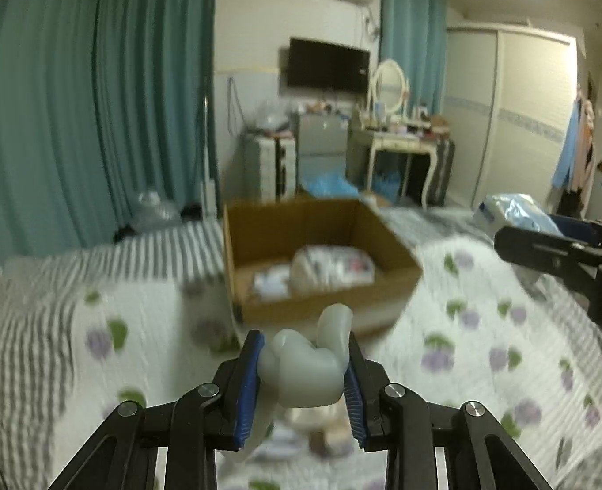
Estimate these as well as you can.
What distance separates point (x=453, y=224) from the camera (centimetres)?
56.0 cm
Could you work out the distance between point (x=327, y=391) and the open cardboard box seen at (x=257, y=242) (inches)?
13.6 in
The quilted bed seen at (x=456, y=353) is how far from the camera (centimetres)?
31.8 cm
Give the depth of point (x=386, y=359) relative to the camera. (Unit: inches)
12.6 in
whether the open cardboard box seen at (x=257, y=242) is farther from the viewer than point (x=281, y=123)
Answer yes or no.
No
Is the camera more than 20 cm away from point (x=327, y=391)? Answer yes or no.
No
